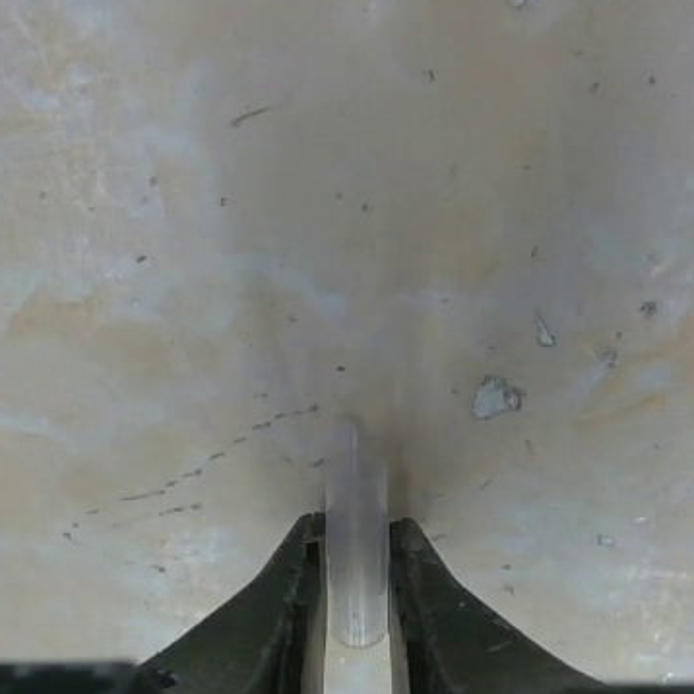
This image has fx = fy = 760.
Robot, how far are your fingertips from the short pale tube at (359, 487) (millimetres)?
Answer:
Roughly 10 mm.
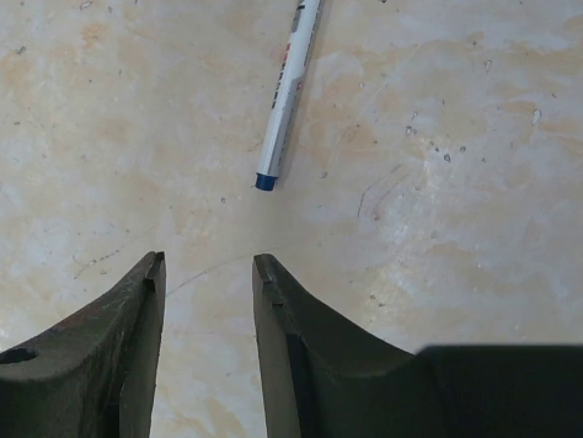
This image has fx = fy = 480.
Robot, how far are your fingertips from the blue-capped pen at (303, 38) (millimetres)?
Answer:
Roughly 112 mm.
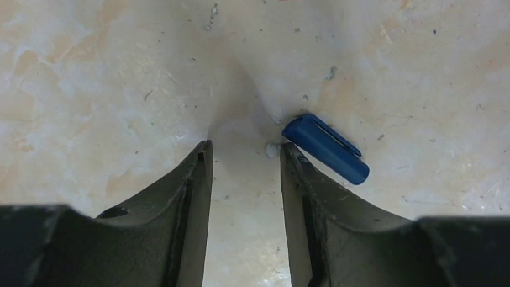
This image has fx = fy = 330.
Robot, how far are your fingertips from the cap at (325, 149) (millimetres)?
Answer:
Roughly 35 mm.
